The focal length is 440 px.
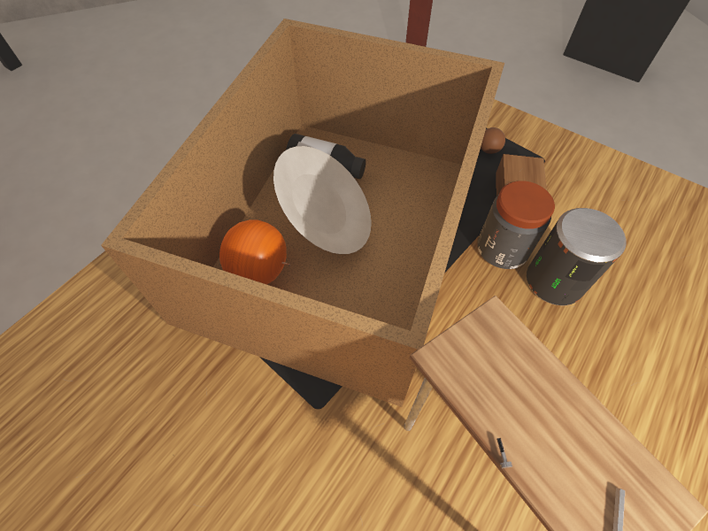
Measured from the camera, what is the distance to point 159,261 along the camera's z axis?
0.389 m

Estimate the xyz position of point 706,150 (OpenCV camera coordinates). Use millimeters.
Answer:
(1417, -461, 1766)

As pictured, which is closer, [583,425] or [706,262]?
[583,425]

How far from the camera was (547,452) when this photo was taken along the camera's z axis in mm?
286

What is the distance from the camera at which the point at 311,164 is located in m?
0.594

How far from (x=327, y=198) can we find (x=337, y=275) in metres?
0.107

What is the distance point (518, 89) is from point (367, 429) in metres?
1.921

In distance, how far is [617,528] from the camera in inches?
10.20

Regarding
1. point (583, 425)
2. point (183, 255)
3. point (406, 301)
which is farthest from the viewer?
point (406, 301)

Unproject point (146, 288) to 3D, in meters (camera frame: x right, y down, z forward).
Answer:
(-0.215, 0.024, 0.456)

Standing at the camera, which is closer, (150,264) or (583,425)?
(583,425)

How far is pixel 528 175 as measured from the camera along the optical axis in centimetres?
62.0

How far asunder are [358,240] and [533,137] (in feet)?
1.190

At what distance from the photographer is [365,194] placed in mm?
651

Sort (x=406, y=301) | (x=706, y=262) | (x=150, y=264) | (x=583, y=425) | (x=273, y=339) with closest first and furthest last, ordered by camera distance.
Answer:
1. (x=583, y=425)
2. (x=150, y=264)
3. (x=273, y=339)
4. (x=406, y=301)
5. (x=706, y=262)

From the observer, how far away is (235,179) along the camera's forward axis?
57.3 centimetres

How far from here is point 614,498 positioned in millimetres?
272

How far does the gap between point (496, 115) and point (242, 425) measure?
626 millimetres

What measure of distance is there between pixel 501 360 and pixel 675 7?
2128mm

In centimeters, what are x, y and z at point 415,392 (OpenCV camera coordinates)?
(7.0, 14.4, 49.8)

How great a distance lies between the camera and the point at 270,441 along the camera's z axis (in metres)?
0.470

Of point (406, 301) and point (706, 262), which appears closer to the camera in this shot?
point (406, 301)

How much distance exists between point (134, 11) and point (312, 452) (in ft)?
8.688
